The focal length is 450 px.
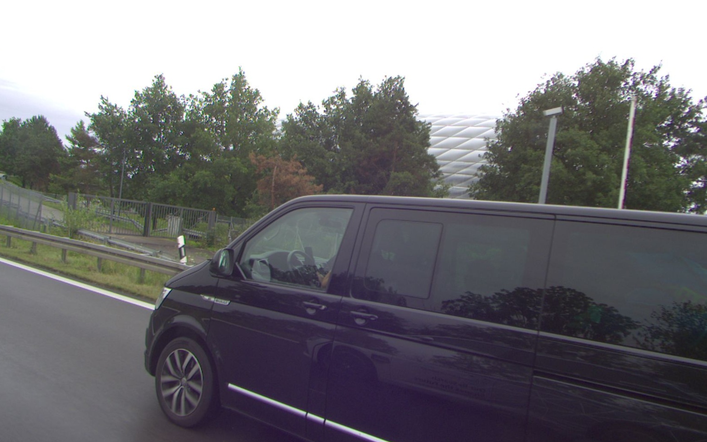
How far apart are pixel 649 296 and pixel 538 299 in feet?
1.52

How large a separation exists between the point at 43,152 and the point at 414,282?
2824 inches

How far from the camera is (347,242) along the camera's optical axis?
310 cm

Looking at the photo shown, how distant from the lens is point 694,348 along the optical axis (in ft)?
6.31

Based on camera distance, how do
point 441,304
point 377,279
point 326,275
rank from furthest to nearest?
point 377,279
point 326,275
point 441,304

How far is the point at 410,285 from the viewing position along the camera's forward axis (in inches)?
117

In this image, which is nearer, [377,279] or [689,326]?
[689,326]

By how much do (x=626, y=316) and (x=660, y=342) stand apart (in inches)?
6.5

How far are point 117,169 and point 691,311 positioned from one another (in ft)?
154

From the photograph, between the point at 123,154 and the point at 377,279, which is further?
the point at 123,154

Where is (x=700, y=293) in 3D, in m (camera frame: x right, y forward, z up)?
(1.51, 1.94, -0.31)

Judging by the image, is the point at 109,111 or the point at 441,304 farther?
the point at 109,111

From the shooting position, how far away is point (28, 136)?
61320 millimetres

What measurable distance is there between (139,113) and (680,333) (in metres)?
42.8

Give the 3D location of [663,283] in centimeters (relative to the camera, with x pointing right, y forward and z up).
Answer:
(141, 204, -28)

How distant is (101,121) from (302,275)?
42.5 m

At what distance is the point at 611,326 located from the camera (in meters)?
2.02

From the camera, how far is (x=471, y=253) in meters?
2.54

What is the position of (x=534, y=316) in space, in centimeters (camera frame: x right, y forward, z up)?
(93, 229, -47)

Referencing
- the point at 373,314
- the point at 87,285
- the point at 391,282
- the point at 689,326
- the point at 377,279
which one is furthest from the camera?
the point at 87,285

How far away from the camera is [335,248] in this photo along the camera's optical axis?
119 inches

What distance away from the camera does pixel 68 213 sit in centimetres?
1832

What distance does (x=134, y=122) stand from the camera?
127 feet
